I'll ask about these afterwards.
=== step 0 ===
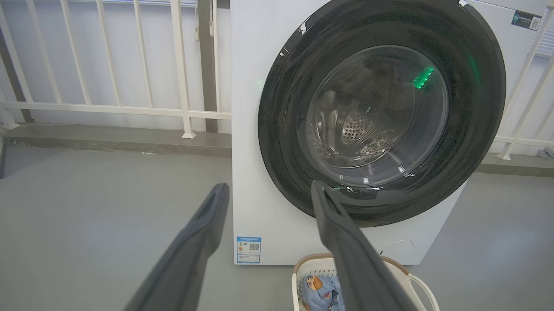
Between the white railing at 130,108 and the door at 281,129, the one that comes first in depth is the door.
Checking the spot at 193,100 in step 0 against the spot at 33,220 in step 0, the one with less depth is the spot at 33,220 in step 0.
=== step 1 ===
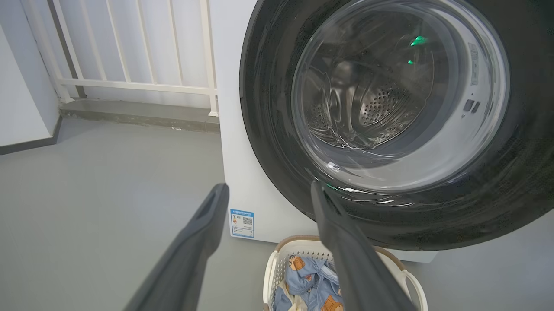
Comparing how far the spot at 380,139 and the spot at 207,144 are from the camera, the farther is the spot at 207,144.
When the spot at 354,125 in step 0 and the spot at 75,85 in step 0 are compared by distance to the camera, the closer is the spot at 354,125 in step 0.
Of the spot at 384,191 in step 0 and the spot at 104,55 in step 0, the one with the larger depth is the spot at 104,55 in step 0.
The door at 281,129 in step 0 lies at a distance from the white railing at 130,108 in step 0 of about 99.7cm.
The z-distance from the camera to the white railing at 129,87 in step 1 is 117.8cm.
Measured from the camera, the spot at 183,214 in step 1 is 71.0cm away.
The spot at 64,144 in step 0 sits 107.2cm from the camera.
